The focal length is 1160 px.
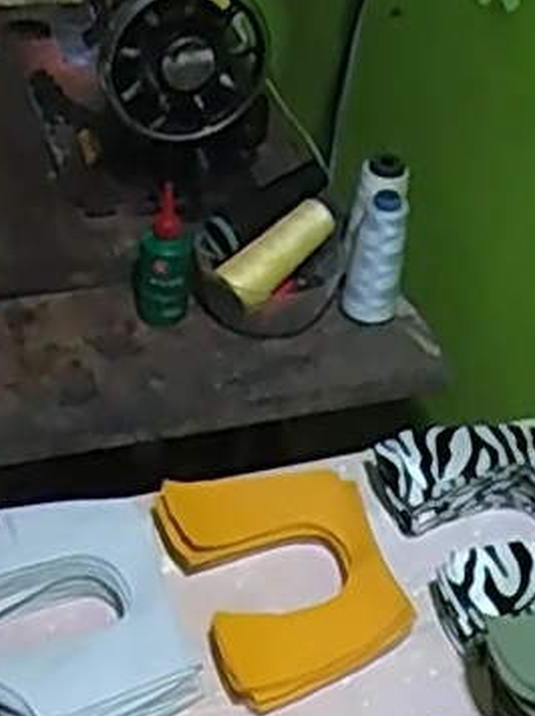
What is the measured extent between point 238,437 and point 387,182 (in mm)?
246

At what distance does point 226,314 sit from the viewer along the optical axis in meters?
0.951

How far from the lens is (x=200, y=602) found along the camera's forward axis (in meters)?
0.748

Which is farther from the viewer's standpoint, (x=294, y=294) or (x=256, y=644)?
(x=294, y=294)

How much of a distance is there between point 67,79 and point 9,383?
0.449 meters

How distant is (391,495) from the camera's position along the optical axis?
2.565ft

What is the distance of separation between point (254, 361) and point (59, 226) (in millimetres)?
233

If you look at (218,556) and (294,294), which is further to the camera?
(294,294)

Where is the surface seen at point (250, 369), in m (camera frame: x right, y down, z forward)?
(-0.014, 0.009, 0.942)

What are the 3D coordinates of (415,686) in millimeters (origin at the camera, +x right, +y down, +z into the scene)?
(94, 210, 734)

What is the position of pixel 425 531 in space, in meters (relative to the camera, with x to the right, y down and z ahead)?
(0.109, 0.121, 0.799)

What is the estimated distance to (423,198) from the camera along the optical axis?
41.32 inches

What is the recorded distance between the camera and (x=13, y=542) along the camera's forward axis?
720 mm

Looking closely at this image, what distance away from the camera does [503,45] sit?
3.074 ft

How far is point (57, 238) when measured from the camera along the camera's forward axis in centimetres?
103.5

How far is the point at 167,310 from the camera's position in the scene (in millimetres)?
964

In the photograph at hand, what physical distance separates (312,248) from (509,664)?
449mm

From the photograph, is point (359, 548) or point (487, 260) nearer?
point (359, 548)

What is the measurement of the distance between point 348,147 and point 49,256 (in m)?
0.323

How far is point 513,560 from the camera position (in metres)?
0.739

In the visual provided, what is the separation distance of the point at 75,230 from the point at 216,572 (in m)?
0.407
